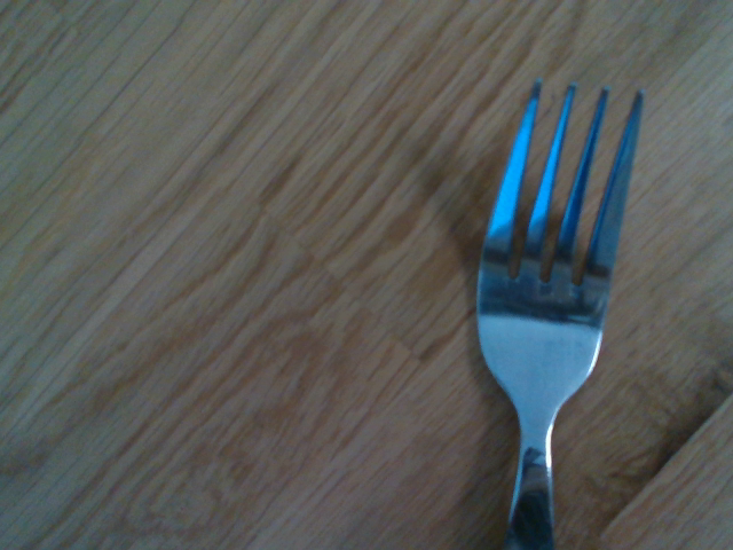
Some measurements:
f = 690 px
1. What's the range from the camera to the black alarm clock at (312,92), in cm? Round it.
I can't see the black alarm clock here.
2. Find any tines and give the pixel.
(581,185)
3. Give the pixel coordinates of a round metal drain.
There isn't a round metal drain in this view.
